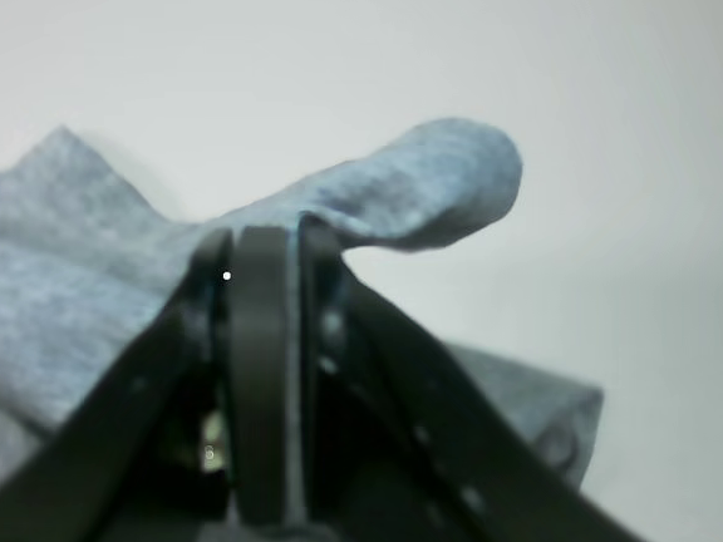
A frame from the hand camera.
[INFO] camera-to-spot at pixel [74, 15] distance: 9.4 inches
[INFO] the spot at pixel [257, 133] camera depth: 9.1 inches
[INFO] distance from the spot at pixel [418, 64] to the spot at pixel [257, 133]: 2.4 inches
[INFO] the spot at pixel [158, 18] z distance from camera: 9.5 inches
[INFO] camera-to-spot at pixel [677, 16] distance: 10.3 inches
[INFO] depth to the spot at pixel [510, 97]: 9.6 inches
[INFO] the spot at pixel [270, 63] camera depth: 9.4 inches
